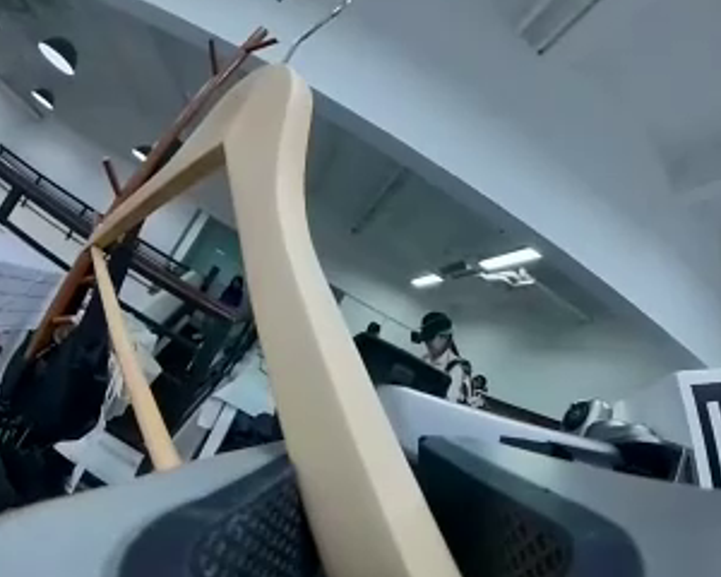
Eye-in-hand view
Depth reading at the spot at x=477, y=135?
The camera is 1.91 m from the spot at x=477, y=135.

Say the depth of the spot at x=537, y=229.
The spot at x=537, y=229 sits about 1.92 m away.

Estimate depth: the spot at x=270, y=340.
Maybe 0.11 m.

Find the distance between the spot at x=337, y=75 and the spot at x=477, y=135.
0.85 m or so.

